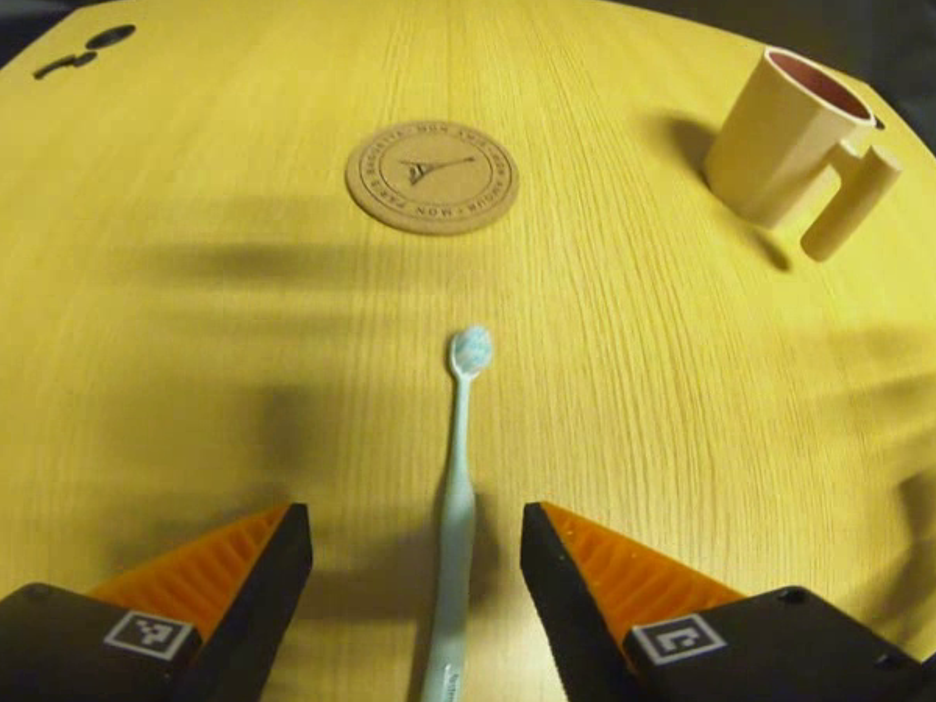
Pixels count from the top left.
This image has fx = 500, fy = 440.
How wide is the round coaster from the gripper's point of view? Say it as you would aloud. Nine centimetres.
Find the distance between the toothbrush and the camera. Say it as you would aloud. Nineteen centimetres.
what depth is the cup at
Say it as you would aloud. Twenty centimetres.
